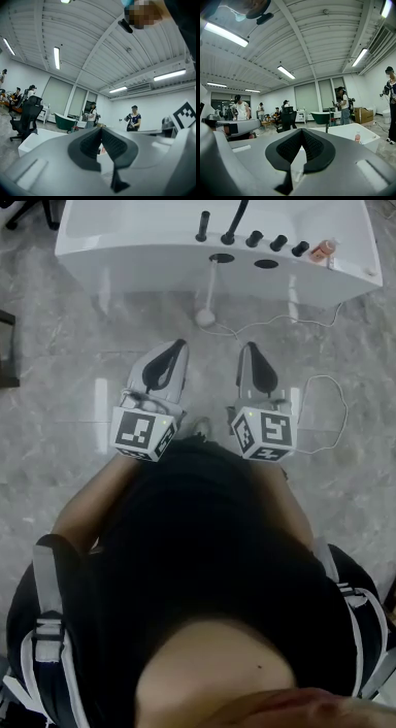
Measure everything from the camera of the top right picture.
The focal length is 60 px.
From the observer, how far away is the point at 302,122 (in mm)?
3490

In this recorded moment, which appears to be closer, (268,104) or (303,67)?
(303,67)

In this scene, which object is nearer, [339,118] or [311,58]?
[311,58]

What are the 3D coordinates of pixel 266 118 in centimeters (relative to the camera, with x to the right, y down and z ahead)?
(-174.1, 111.7, 284.3)

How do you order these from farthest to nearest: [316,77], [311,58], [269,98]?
1. [269,98]
2. [316,77]
3. [311,58]

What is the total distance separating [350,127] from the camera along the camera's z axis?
82.7 cm

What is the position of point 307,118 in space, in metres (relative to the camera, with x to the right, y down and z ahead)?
(0.594, 1.322, 3.559)

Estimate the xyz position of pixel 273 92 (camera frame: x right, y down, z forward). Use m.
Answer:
(-2.080, -0.475, 4.778)

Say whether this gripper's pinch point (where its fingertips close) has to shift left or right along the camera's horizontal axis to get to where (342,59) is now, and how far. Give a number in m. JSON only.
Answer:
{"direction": "right", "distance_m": 1.626}

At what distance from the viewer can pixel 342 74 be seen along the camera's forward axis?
111.65 inches

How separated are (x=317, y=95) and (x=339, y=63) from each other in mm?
2098

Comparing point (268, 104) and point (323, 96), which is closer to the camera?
point (323, 96)

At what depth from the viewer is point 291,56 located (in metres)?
1.79

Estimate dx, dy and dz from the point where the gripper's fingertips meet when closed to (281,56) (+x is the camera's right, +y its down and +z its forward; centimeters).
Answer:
(-57.6, -148.5, 160.5)

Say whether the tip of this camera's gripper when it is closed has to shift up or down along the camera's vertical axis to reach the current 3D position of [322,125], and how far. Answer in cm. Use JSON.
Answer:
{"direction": "down", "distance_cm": 132.1}

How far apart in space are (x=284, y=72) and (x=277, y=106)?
9.945 feet

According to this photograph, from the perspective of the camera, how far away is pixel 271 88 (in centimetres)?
455.1

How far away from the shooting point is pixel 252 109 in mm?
4306

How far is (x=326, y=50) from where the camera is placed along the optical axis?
1536 millimetres

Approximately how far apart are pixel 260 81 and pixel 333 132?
4131mm

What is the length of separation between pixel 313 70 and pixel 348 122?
2531 mm

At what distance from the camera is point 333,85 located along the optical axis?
3099 mm

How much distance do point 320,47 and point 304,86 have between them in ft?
8.51

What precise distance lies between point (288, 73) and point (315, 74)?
4.754 feet

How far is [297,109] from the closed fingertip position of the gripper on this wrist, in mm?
3758

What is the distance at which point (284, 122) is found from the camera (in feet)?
4.51

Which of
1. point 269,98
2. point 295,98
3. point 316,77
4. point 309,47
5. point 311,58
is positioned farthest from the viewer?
point 269,98
